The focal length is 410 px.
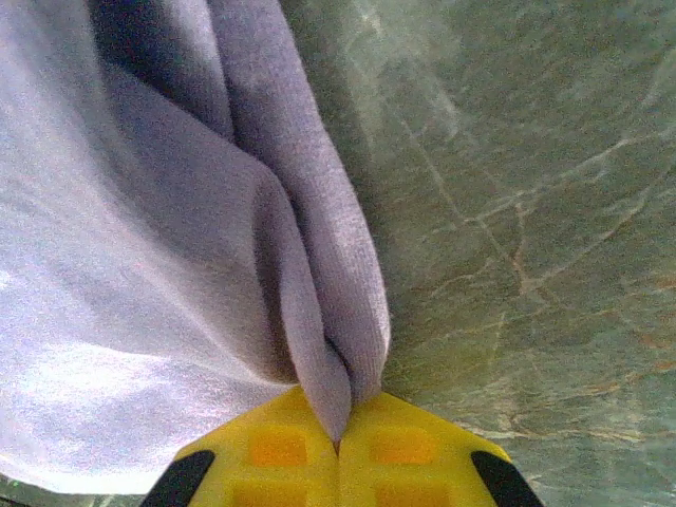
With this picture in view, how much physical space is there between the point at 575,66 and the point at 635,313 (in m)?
0.038

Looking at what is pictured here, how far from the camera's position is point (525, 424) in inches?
3.25

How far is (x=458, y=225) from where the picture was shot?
63 mm

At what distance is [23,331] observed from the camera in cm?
9.9

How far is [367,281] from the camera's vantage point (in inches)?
2.75

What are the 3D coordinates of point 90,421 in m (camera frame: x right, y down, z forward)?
(-0.071, 0.048, 0.115)

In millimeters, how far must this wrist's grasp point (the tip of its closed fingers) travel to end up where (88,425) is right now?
77

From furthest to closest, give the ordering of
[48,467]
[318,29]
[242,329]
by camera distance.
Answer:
[48,467]
[242,329]
[318,29]

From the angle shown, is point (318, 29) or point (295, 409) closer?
point (318, 29)

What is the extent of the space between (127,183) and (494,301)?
0.198 ft

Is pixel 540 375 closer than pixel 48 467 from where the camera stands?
Yes

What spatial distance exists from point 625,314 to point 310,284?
4.9 cm

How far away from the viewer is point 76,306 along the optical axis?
0.294 ft

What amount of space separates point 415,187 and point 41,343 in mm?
99

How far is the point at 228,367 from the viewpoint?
89mm

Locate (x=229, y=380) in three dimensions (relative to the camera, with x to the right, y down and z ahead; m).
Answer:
(-0.026, 0.030, 0.093)

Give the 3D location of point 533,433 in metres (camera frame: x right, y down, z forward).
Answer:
(0.039, 0.037, 0.083)

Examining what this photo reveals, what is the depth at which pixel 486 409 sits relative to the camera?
0.275 ft

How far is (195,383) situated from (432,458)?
0.058 metres

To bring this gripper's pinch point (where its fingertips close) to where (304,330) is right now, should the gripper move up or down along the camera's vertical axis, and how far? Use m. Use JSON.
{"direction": "up", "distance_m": 0.021}

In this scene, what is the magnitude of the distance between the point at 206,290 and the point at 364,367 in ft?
0.104

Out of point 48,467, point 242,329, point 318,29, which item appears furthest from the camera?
point 48,467

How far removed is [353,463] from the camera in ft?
0.200

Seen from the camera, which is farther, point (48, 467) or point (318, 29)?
point (48, 467)

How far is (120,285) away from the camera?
8.2 cm

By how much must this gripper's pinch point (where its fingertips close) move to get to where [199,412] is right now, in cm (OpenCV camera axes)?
(-3.6, 0.5, 0.9)

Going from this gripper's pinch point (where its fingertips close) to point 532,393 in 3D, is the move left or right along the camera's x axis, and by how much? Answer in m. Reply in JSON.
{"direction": "right", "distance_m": 0.035}
